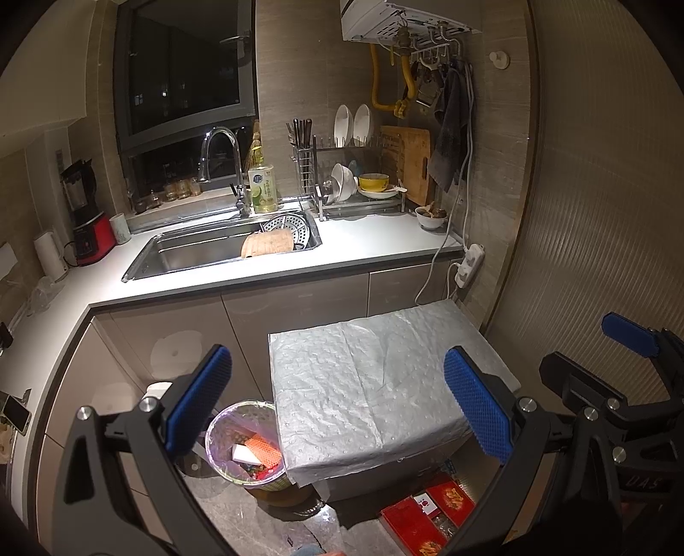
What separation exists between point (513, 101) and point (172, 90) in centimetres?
139.6

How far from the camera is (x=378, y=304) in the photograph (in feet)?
2.83

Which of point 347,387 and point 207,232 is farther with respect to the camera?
point 207,232

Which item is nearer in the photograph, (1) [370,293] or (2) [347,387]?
(2) [347,387]

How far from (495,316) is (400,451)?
17.99 inches

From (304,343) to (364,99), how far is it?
1039 mm

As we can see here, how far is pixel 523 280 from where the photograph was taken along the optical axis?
53.7cm

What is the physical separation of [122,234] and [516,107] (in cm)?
158.8

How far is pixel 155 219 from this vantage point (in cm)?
105.3

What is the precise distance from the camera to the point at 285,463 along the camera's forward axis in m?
0.41

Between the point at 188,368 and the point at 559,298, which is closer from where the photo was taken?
the point at 559,298

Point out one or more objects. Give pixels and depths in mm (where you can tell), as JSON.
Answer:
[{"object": "tall tap", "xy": [239, 160], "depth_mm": 971}, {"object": "white counter", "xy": [367, 252], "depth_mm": 779}, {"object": "steel sink", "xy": [201, 254], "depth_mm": 1089}, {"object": "red blender", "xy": [88, 214]}, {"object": "foil-covered tabletop", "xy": [376, 384], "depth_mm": 569}, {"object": "trash bin", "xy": [246, 445], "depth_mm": 688}]

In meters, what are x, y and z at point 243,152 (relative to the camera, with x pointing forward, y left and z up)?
(1.140, 0.467, 0.618)

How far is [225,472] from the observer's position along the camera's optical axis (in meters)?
0.49

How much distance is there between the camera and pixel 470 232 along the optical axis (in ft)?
2.53

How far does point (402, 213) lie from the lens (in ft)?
3.43

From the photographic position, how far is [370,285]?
80.8 centimetres

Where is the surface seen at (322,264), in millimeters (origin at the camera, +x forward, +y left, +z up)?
(729, 43, 37)
